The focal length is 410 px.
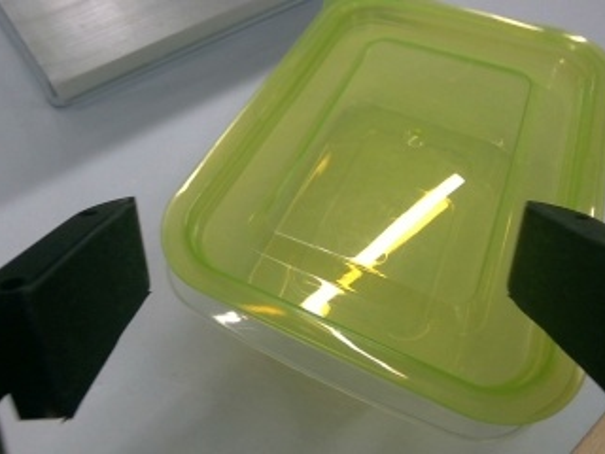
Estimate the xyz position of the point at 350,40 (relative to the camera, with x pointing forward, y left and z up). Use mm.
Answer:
(238, -28, 108)

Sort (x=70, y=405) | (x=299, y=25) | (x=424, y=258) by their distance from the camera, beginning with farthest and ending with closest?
(x=299, y=25), (x=424, y=258), (x=70, y=405)

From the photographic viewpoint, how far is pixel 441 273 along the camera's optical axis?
6.33 inches

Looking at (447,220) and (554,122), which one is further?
(554,122)

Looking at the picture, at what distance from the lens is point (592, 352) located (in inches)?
2.87

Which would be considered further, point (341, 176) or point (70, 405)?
point (341, 176)

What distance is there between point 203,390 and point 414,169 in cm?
12.8

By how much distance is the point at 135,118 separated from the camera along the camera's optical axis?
0.208 metres

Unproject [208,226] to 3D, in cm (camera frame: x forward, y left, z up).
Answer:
(17.3, 3.9, 0.0)

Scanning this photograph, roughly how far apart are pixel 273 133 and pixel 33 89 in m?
0.137

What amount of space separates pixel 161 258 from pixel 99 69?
0.366ft

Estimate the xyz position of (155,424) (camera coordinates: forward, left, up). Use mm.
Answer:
(133, 48, -64)

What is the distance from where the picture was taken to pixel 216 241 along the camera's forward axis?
0.556 ft

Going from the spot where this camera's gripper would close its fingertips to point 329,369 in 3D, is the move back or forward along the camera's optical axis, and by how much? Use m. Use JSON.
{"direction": "forward", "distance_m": 0.030}

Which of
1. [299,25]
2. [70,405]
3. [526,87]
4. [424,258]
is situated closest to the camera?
[70,405]

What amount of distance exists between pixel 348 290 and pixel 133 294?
0.088 metres

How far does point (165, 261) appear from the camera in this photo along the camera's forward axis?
165mm

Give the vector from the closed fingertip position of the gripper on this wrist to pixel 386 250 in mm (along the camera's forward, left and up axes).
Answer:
(54, -25, -7)

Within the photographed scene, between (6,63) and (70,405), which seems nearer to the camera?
(70,405)

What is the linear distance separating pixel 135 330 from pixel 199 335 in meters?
0.024

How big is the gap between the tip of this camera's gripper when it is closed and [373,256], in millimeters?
57

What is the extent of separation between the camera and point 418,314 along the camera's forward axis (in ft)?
0.498

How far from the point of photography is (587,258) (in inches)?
2.90

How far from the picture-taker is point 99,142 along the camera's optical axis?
20.0 centimetres

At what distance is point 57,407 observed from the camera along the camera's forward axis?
6.5cm

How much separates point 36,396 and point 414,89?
0.207 m

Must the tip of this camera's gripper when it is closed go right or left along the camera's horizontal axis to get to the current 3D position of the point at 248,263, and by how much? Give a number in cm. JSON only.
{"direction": "left", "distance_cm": 3.1}
